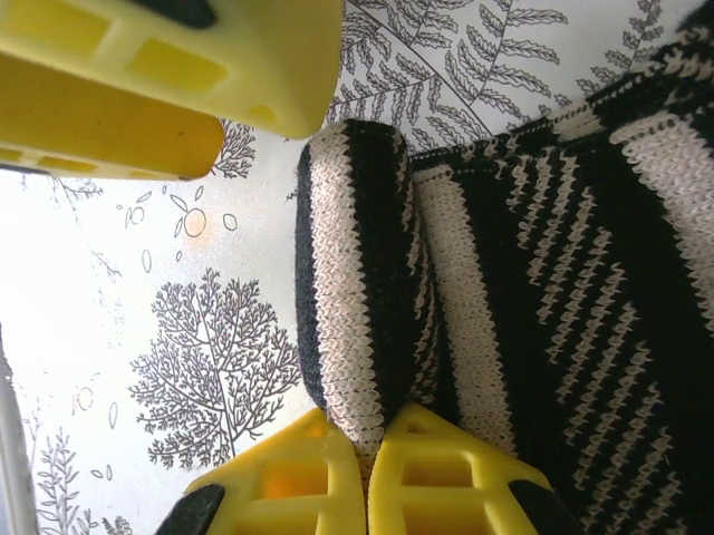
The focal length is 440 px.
1. How far are the gripper fingertips from the black-and-cream striped sock seen at (558,279)?
approx 51 mm
2. Fingertips to the tight tube seen at (357,279): how far?
Around 36 mm, I'd say.
